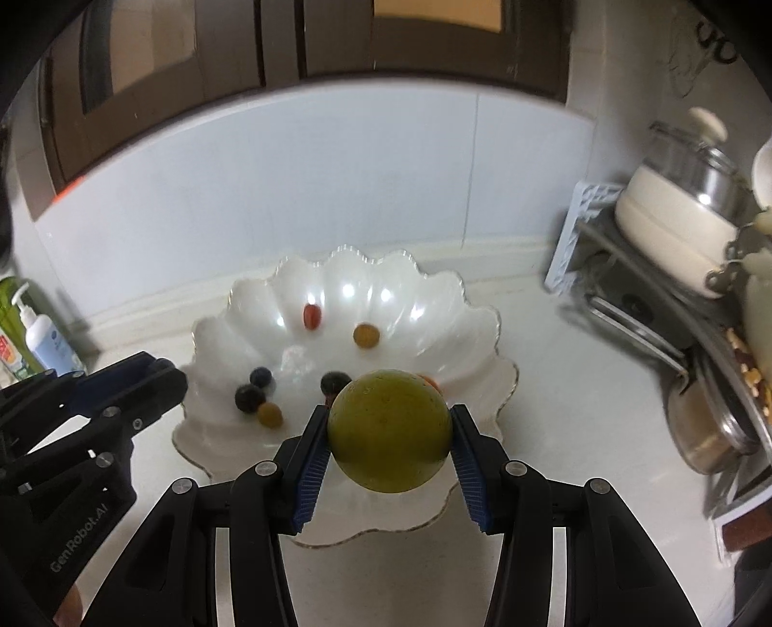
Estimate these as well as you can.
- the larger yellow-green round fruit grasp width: 44mm
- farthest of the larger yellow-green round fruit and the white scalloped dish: the white scalloped dish
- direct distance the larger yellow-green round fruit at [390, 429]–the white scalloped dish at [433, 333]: 203mm
